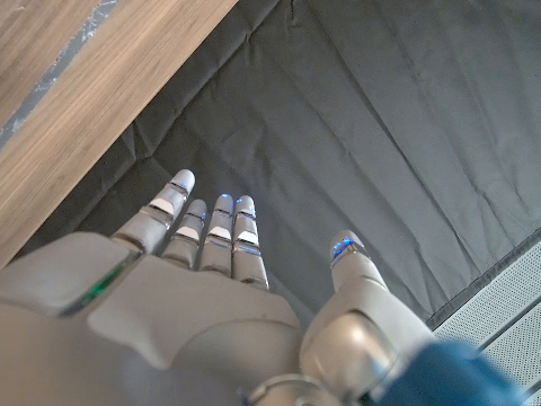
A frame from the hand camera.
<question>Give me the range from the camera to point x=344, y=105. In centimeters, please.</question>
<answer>The depth is 52.7 cm.</answer>
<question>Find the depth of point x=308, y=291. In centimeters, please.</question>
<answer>Roughly 60.0 cm.</answer>
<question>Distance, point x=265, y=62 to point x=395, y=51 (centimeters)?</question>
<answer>Somewhere around 25.9 cm.</answer>
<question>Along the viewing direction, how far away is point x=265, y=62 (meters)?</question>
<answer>Close to 0.487 m.</answer>
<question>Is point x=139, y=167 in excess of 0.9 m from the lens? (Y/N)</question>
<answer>N.</answer>
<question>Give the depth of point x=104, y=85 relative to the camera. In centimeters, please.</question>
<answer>Its depth is about 29.9 cm.</answer>
